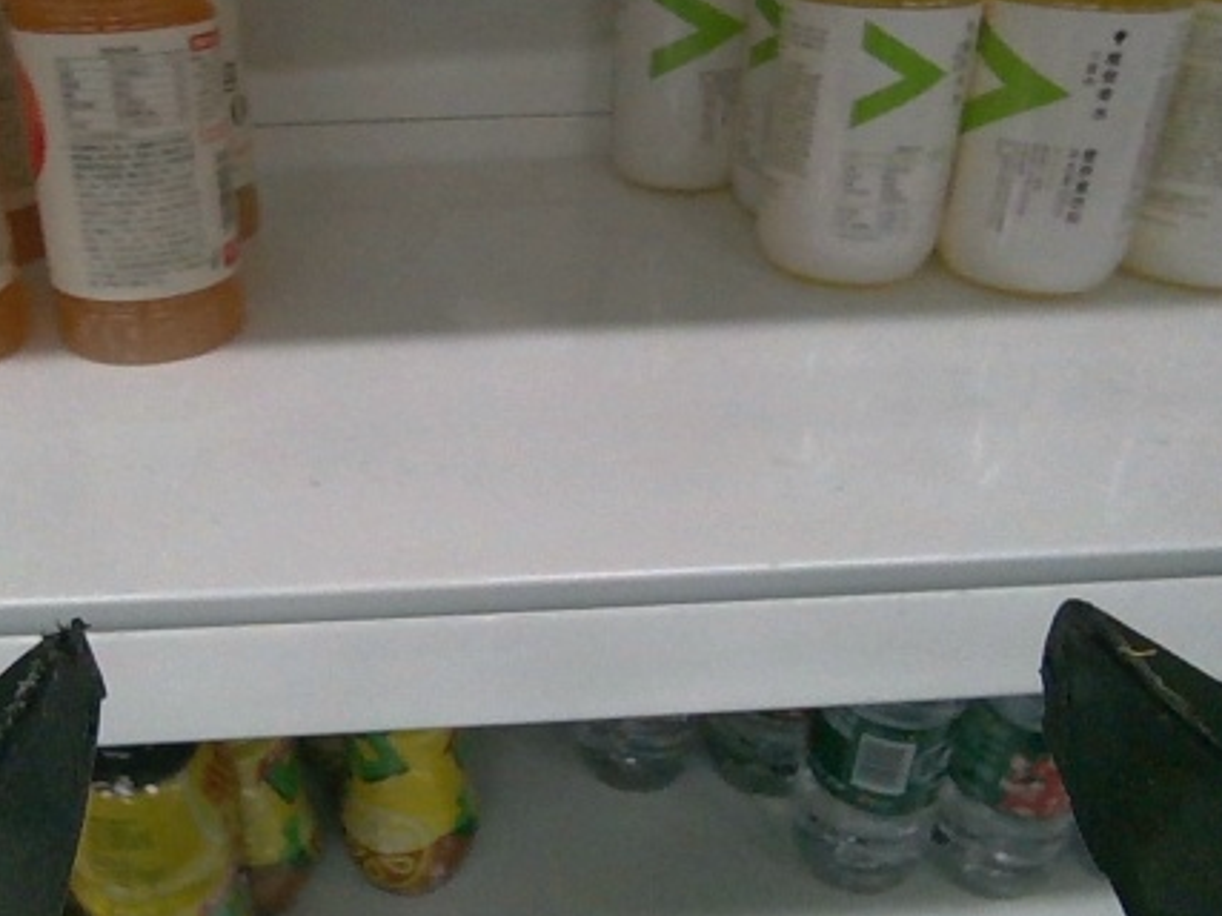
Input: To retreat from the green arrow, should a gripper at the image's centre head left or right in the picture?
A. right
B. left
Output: B.
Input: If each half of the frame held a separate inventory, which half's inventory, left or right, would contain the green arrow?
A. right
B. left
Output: A.
